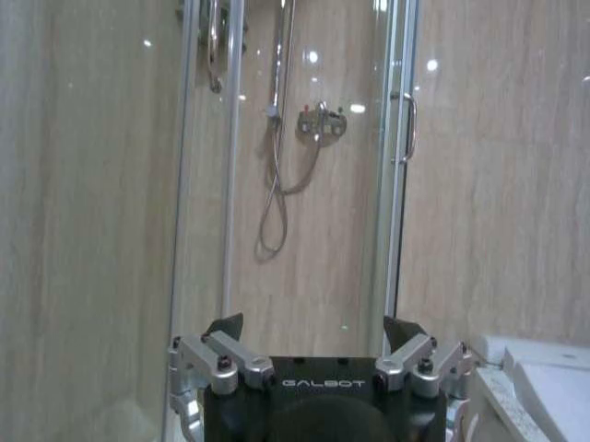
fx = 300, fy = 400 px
Work out how far point (363, 144) is from point (46, 90). In m, please. 1.02
Taking depth into account, what's the distance between point (539, 37) and point (299, 96) in m? 1.01
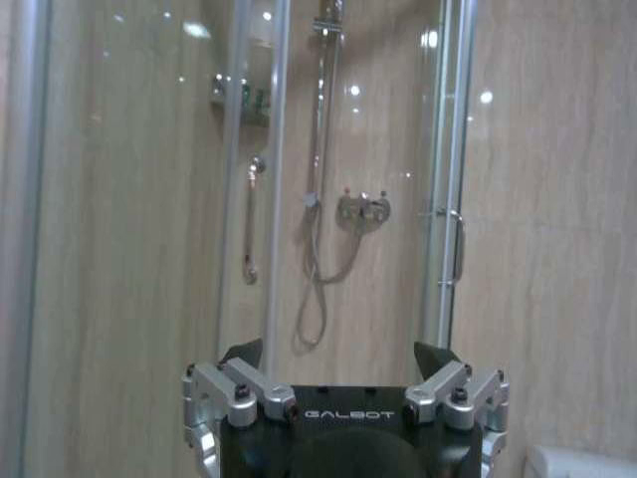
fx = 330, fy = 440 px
Work out how far point (304, 127) is from point (617, 165). In m, please. 1.18
Taking depth into account, what's the distance between point (579, 109) and point (478, 350) in m? 0.78
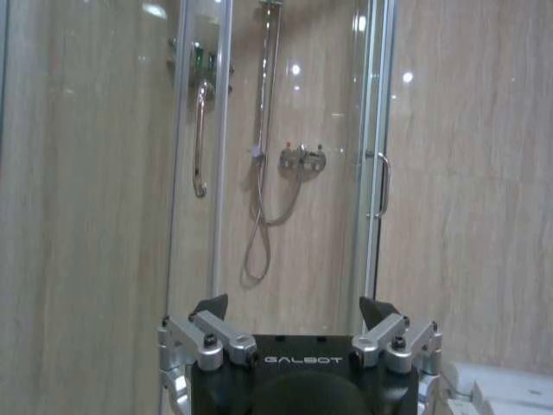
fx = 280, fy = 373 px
Work out how far point (214, 239) is from point (530, 229). In m, please. 1.36
Taking depth into account, what's the distance between point (21, 72) and point (287, 120) in m? 0.92
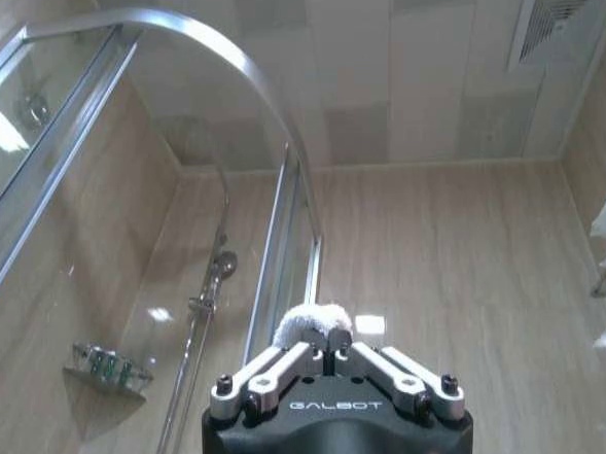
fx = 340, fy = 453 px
Work out how far point (143, 384) is from point (156, 49). In m, please. 1.06
Taking depth into account, what's the distance between point (81, 391) and point (472, 234) in m? 1.65
